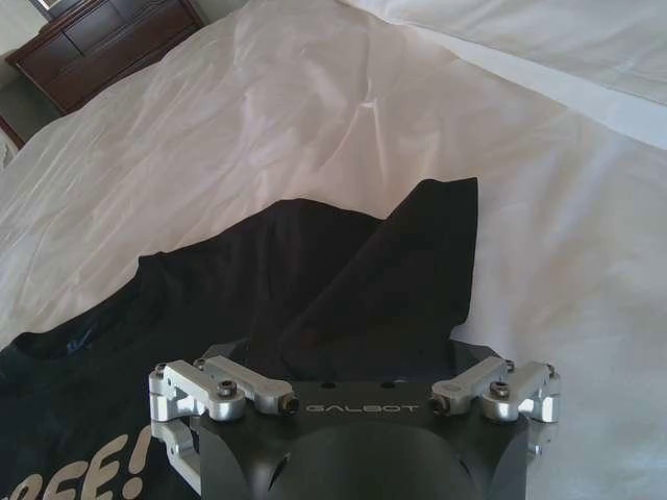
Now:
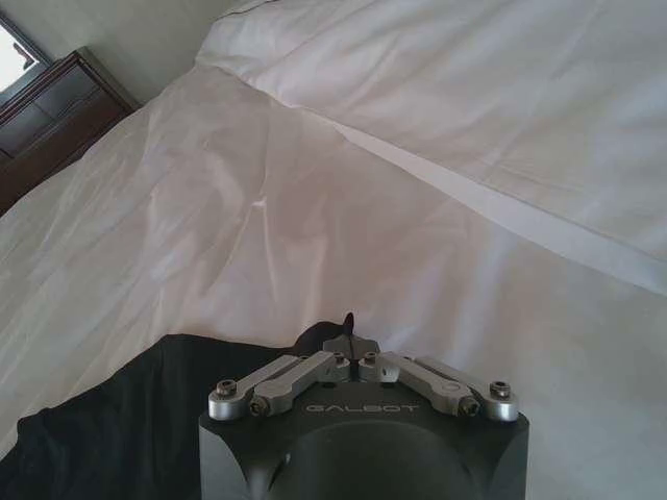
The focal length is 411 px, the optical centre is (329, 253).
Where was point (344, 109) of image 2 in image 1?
[464, 26]
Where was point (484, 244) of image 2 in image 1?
[594, 148]
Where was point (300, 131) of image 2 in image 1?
[403, 50]
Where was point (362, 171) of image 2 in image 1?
[473, 85]
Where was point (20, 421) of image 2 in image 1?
[139, 259]
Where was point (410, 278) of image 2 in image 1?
[518, 171]
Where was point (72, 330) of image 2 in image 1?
[173, 200]
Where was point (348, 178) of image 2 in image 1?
[459, 90]
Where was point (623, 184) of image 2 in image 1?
out of view
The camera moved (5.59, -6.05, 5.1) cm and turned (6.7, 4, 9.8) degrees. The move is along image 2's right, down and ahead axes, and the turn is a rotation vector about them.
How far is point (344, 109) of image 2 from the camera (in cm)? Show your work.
Same point in image 1: (464, 26)
Lens distortion: small
Corrected for the turn = (464, 26) rotated by (-6.7, -4, -9.8) degrees = (393, 73)
Shift in x = 393 − 344 = 49 px
Pixels from centre = 393 − 329 = 64 px
Depth = (focal length × move right − pixels from centre × move ahead) ÷ shift = (411 × 5.59 − 64 × 5.1) ÷ 49 = (2297.49 − 326.4) ÷ 49 = 1971.09 ÷ 49 = 40.2 cm
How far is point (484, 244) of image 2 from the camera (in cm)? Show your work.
Same point in image 1: (594, 148)
Lens distortion: small
Corrected for the turn = (594, 148) rotated by (-6.7, -4, -9.8) degrees = (533, 163)
Shift in y = 163 − 244 = -81 px
Pixels from centre = 163 − 253 = -90 px
Depth = (focal length × move down − pixels from centre × move ahead) ÷ shift = (411 × (-6.05) − (-90) × 5.1) ÷ (-81) = (-2486.55 − (-459)) ÷ (-81) = -2027.55 ÷ (-81) = 25.0 cm
